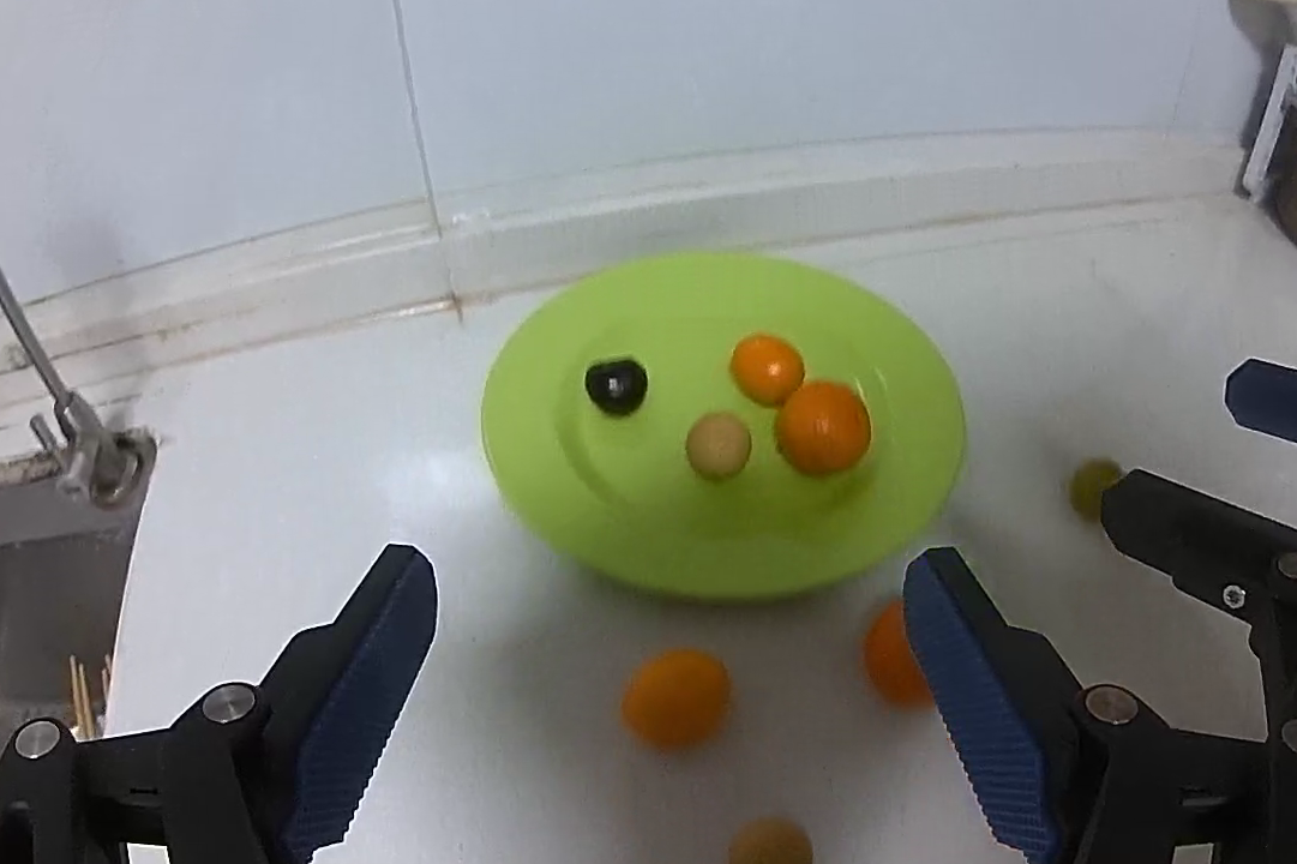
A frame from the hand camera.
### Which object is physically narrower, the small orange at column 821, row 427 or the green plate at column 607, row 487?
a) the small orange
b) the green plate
a) the small orange

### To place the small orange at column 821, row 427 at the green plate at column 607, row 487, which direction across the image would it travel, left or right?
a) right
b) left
b) left

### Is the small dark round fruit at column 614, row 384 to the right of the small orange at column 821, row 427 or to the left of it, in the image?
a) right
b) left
b) left

